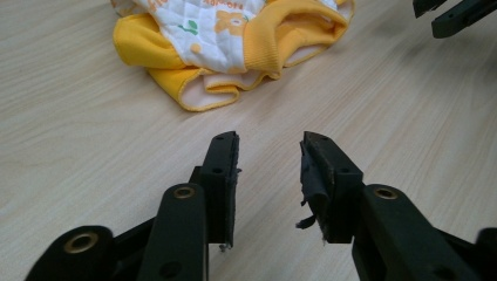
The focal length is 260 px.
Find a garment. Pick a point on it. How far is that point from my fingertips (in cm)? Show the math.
Where the fingertips would meet: pixel (270, 157), depth ≈ 11.4 cm
Garment: pixel (209, 45), depth ≈ 16.7 cm
Forward = object depth - fingertip depth = 16.7 - 11.4 = 5.3 cm
Right of the fingertips ≈ -3.6 cm
Down from the fingertips ≈ -7.1 cm
Distance = √(forward² + right² + down²) = √(5.3² + (-3.6)² + (-7.1)²) = 9.6 cm
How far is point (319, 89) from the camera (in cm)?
20.5
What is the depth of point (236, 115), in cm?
17.8
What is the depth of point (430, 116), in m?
0.21
